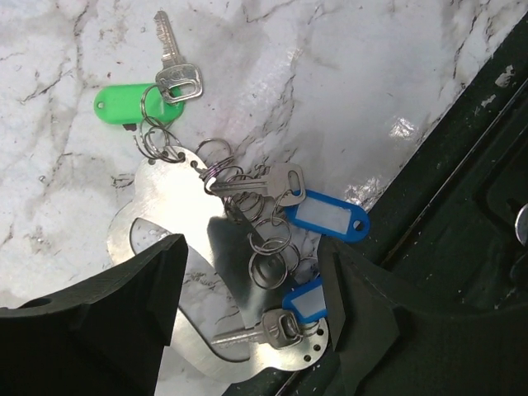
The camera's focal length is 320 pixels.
Sweeping your eyes across this photo in one direction, from which side, right or left, should you start so that the blue-headed key @ [327, 216] is seen before the green-headed key @ [128, 106]?
right
To line the green-headed key @ [128, 106] up vertically with the blue-headed key @ [327, 216] in the picture, must the green-headed key @ [128, 106] slide to the right?
yes
